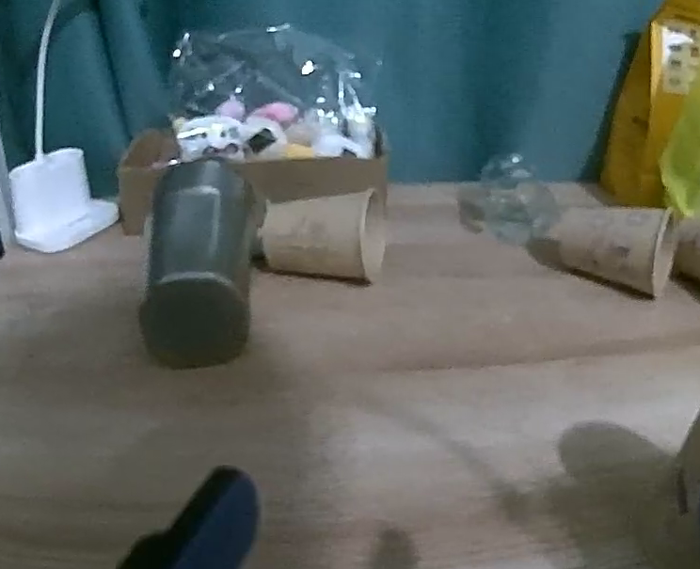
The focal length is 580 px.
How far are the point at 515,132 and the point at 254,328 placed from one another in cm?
39.7

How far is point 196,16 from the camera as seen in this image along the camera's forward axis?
538 millimetres

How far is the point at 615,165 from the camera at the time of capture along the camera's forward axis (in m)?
0.61

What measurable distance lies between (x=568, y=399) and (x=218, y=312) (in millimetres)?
211

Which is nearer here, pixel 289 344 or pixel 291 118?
pixel 289 344

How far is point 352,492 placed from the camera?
0.865 ft

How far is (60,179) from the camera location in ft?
1.73

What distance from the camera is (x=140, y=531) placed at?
0.24m

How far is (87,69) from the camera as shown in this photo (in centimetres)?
52.4

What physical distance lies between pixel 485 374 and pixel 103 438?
23.0 cm

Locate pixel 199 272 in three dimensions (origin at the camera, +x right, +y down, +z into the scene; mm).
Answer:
(-87, -8, 325)

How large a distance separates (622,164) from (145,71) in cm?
53.1

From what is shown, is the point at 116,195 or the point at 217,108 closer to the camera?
the point at 217,108

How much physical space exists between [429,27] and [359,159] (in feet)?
0.64

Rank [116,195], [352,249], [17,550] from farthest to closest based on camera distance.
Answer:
[116,195] > [352,249] > [17,550]

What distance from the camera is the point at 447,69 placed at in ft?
1.99

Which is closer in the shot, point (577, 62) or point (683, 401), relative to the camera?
point (683, 401)

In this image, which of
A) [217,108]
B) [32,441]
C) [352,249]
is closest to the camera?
[32,441]

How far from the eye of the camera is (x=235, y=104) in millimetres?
518

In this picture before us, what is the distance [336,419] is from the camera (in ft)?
1.02

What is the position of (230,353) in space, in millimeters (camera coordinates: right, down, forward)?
(-75, 41, 352)

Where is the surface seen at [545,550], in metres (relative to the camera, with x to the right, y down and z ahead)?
(0.083, 0.118, 0.225)

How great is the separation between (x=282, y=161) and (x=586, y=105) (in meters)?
0.35
